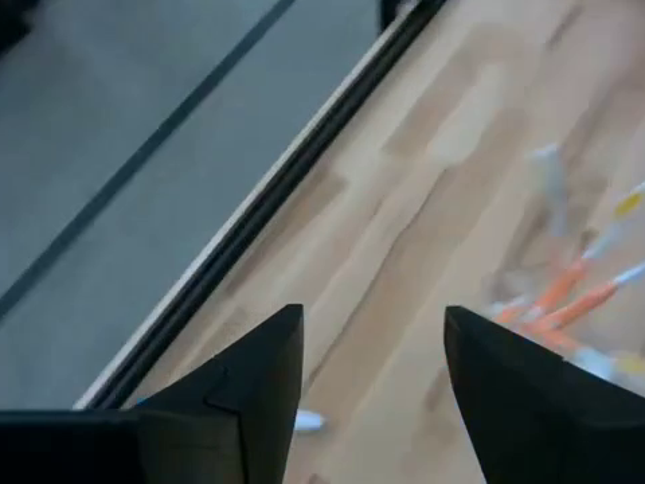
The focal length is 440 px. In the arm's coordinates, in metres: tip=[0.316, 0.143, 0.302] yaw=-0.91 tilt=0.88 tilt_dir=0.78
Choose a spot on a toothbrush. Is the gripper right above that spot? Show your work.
Toothbrush: pixel (562, 317)
Where the gripper would land: (396, 445)
Error right in the image ≈ 0.152 m
Error up in the image ≈ 0.099 m
Image right, in the arm's axes = (cos(yaw), sin(yaw)) = (cos(-0.91), sin(-0.91)) = (0.614, -0.790)
Image up, in the arm's axes = (-sin(yaw), cos(yaw)) = (0.790, 0.614)
Move = error right × image right + error up × image up = 0.152 × (0.614, -0.790) + 0.099 × (0.790, 0.614) = (0.172, -0.059) m
Target = tip + move = (0.316, 0.143) + (0.172, -0.059) = (0.488, 0.084) m
Distance to move = √(0.172² + (-0.059)²) = 0.182 m
Lined up (within 0.02 m)? 0.182 ≥ 0.02, so no
